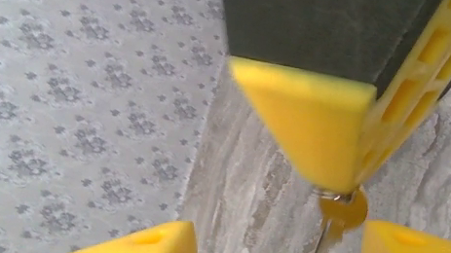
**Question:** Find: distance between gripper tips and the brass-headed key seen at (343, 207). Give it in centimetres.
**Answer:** 2.3 centimetres

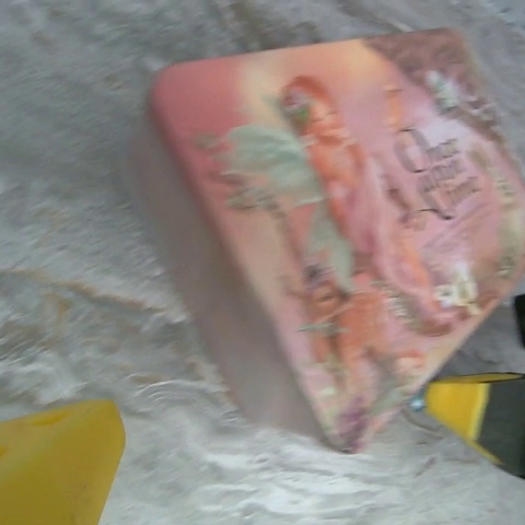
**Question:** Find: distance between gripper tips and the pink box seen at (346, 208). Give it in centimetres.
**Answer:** 12.5 centimetres

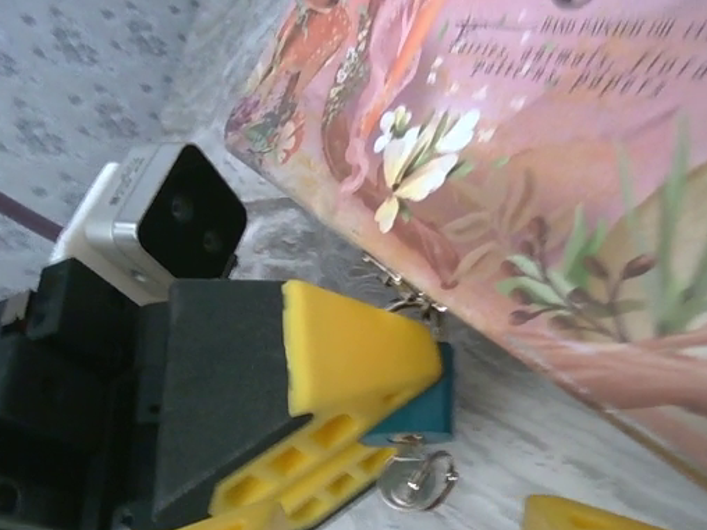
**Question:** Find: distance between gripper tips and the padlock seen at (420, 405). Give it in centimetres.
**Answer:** 4.0 centimetres

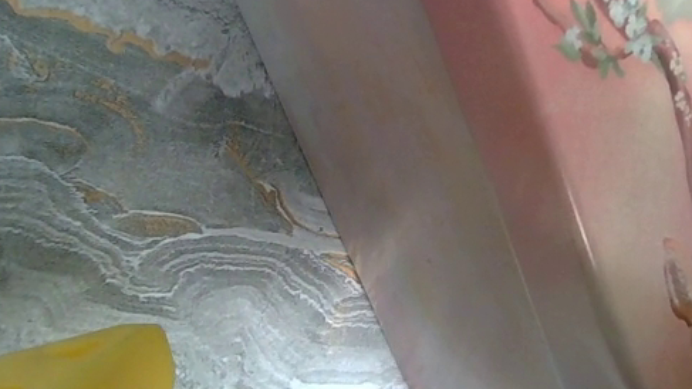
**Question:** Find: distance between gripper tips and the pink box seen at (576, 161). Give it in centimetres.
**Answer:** 4.2 centimetres

